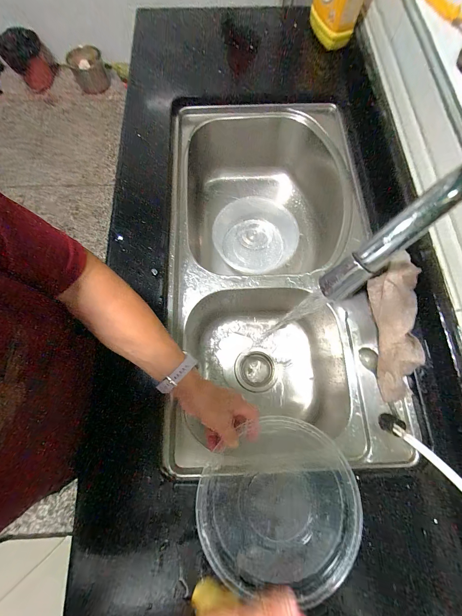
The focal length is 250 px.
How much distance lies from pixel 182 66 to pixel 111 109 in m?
1.151

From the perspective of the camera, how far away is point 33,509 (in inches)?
39.47

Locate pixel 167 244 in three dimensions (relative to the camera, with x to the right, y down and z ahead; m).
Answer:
(-0.133, -0.132, 0.520)

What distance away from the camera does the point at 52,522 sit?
0.992 meters

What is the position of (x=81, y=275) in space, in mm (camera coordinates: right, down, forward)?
(-178, -39, 296)

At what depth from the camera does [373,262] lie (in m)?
0.209

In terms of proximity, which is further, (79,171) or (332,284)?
(79,171)

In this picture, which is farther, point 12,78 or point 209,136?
point 12,78

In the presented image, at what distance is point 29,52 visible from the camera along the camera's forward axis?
148.0cm

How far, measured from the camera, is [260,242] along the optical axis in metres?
0.729

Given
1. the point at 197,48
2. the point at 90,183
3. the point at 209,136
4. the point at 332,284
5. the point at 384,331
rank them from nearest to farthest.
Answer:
the point at 384,331 → the point at 332,284 → the point at 197,48 → the point at 209,136 → the point at 90,183

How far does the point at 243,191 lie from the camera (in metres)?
0.789

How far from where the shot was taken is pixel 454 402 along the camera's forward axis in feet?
1.280

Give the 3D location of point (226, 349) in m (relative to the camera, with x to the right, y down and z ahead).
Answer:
(-0.012, 0.107, 0.638)

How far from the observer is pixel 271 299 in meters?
0.561

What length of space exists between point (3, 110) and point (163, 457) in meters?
2.199

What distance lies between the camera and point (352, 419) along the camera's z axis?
434mm

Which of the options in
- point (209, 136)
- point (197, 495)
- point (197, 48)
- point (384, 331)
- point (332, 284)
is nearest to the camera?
point (197, 495)

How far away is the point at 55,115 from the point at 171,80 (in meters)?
1.294

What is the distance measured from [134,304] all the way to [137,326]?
29mm

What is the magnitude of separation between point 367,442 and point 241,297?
35.3cm

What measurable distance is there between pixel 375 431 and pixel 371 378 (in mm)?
86

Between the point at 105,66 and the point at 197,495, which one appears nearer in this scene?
the point at 197,495
